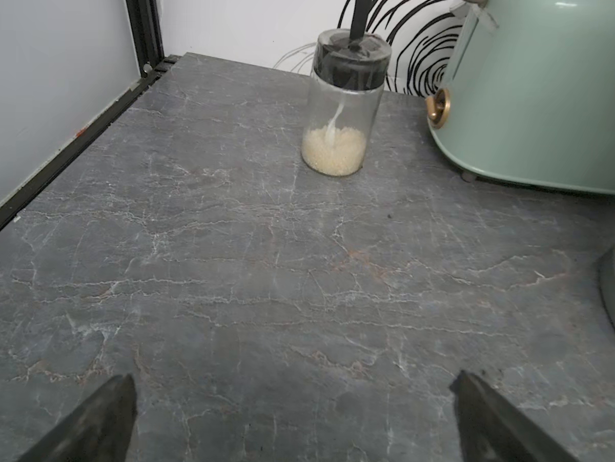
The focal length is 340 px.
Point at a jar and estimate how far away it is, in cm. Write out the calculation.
Position in the image: (351, 64)
Edge pixels: (329, 174), (355, 39)
Apparent size = √((355 − 329)² + (174 − 39)²) = 137 px
Actual size ≈ 11.4 cm
Depth = focal length × actual size ÷ apparent size = 340 × 11.4 ÷ 137 = 28.3 cm
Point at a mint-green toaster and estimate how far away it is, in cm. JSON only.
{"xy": [593, 81], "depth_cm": 26.2}
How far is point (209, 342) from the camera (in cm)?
21.1
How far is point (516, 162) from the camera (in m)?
0.314
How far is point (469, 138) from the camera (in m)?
0.321
